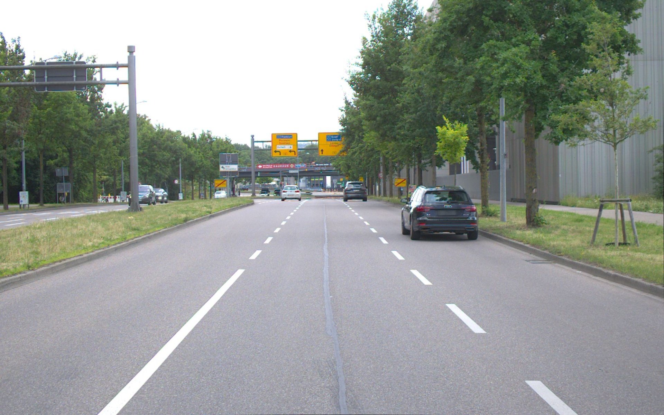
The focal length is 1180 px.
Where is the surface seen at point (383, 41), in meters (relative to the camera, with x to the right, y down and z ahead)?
(3.24, -9.76, 71.99)

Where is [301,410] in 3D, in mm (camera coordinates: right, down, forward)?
(-189, 1371, 7887)

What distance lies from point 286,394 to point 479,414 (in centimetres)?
149

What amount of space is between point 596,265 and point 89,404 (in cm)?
1421

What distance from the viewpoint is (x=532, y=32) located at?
32.8 m

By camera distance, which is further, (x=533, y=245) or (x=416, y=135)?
(x=416, y=135)

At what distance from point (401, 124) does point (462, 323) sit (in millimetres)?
59240

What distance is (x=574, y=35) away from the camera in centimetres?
3257

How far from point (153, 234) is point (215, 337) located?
60.4ft

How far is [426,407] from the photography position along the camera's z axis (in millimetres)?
8110

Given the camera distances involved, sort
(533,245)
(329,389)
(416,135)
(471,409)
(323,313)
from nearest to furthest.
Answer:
(471,409) < (329,389) < (323,313) < (533,245) < (416,135)

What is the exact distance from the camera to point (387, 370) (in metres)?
9.61

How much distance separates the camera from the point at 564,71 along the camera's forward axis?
32.0 m

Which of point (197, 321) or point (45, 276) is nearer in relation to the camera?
point (197, 321)

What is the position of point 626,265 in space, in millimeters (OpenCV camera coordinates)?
(4878, 1012, 19487)

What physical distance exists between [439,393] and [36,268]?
11.2 metres

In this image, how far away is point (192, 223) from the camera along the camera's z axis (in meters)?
37.7

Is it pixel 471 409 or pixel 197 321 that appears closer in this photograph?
pixel 471 409

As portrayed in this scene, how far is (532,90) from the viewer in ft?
104

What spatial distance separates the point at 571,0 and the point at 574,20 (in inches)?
23.4

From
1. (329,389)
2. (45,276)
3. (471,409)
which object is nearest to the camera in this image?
(471,409)

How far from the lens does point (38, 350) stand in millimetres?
10609

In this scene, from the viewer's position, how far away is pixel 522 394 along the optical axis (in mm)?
8588
